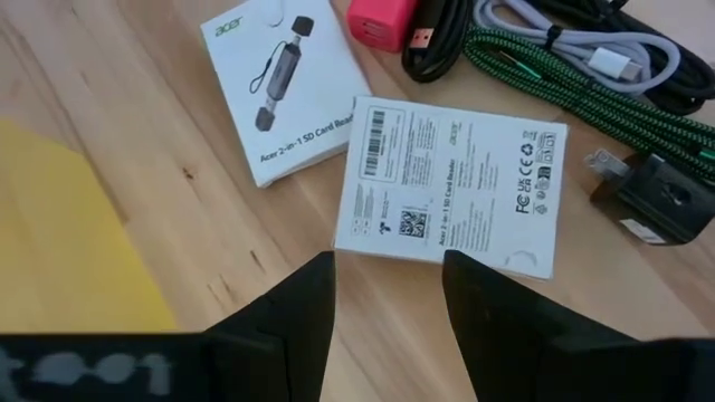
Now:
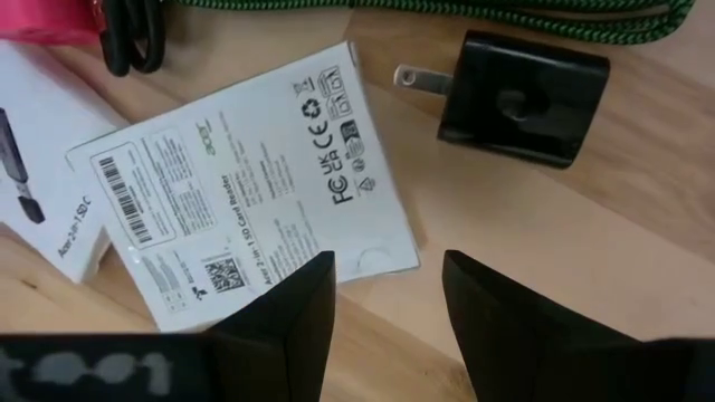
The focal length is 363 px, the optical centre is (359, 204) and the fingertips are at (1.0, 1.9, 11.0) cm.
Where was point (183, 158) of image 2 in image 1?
[432, 136]
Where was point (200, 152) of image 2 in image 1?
[445, 138]
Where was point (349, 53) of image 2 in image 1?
[566, 131]
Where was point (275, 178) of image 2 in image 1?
[486, 177]
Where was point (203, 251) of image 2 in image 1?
[408, 200]
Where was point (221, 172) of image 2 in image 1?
[452, 157]
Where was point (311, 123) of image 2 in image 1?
[523, 157]
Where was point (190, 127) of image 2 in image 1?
[448, 122]
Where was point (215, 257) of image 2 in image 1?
[413, 208]
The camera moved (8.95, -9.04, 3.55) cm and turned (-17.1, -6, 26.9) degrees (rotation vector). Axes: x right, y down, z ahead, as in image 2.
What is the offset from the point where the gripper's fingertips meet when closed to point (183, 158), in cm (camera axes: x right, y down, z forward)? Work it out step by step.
Match in image 1: (432, 136)
Lens distortion: small
Corrected for the turn = (432, 136) rotated by (17.1, 6, -26.9) degrees = (410, -27)
Parallax in x = 410 − 183 = 227 px
Pixels from centre = 410 − 359 = 51 px
Depth = (focal length × move right − pixels from centre × move ahead) / parallax = (363 × 8.95 − 51 × 3.55) / 227 = (3248.85 − 181.05) / 227 = 3067.8 / 227 = 13.5 cm
Right of the camera = (x − centre x) × depth / focal length = (183 − 359) × 13.5 / 363 = -6.5 cm
Down from the camera = (y − centre y) × depth / focal length = (158 − 204) × 13.5 / 363 = -1.7 cm
Offset = (right, down, depth) − fingertips = (-6.5, -1.7, 13.5) − (1.0, 1.9, 11.0) = (-7.5, -3.6, 2.5) cm
Between the fingers? no
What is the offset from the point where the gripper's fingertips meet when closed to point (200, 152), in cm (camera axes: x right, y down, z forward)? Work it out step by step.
Match in image 1: (445, 138)
Lens distortion: small
Corrected for the turn = (445, 138) rotated by (17.1, 6, -26.9) degrees = (425, -32)
Parallax in x = 425 − 200 = 225 px
Pixels from centre = 425 − 359 = 66 px
Depth = (focal length × move right − pixels from centre × move ahead) / parallax = (363 × 8.95 − 66 × 3.55) / 225 = (3248.85 − 234.3) / 225 = 3014.55 / 225 = 13.4 cm
Right of the camera = (x − centre x) × depth / focal length = (200 − 359) × 13.4 / 363 = -5.9 cm
Down from the camera = (y − centre y) × depth / focal length = (152 − 204) × 13.4 / 363 = -1.9 cm
Offset = (right, down, depth) − fingertips = (-5.9, -1.9, 13.4) − (1.0, 1.9, 11.0) = (-6.9, -3.8, 2.4) cm
Between the fingers? no
